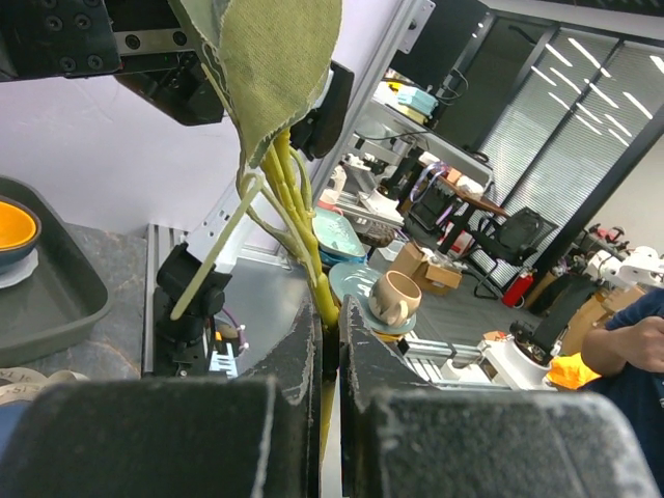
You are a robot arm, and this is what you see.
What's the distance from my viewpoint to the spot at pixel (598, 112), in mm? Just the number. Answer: 3907
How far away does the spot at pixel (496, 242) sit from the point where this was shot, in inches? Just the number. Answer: 152.3
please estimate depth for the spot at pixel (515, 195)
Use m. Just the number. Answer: 4.363
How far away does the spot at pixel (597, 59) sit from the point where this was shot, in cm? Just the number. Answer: 393.5
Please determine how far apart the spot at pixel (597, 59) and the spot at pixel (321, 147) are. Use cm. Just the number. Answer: 459.6
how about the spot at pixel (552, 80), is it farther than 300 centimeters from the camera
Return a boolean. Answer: true
